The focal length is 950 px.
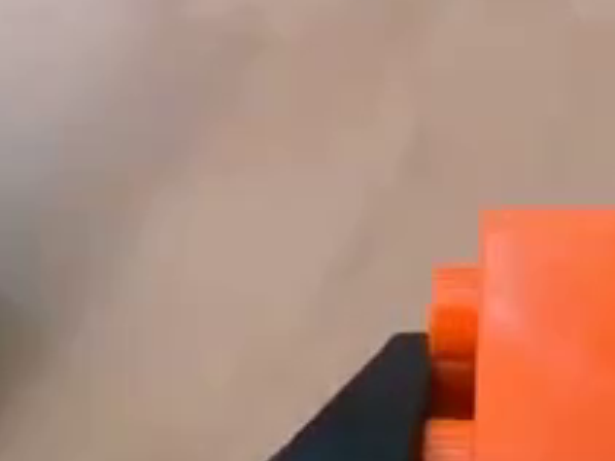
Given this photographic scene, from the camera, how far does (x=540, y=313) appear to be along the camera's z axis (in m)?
0.084

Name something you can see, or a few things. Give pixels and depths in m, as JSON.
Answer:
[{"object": "orange block", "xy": [584, 412], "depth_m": 0.078}]

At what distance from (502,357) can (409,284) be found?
91 mm

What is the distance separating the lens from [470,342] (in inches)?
3.62

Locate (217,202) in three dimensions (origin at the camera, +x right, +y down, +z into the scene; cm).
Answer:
(-1.8, -0.6, 19.9)

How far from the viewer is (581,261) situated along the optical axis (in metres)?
0.086

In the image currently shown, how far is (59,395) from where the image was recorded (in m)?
0.183

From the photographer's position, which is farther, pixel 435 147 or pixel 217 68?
pixel 217 68

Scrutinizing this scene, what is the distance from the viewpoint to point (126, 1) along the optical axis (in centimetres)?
24.6

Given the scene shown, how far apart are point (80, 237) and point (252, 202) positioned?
0.037 metres

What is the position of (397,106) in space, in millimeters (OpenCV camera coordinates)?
(20, -26, 199)

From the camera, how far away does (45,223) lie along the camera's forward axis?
8.25 inches

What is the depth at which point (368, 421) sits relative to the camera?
83 millimetres

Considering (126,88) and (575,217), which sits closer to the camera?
(575,217)

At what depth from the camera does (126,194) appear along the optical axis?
20.7 centimetres

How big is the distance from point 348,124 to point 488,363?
12.3 cm

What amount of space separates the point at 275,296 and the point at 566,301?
3.99 inches

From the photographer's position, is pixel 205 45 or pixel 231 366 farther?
pixel 205 45
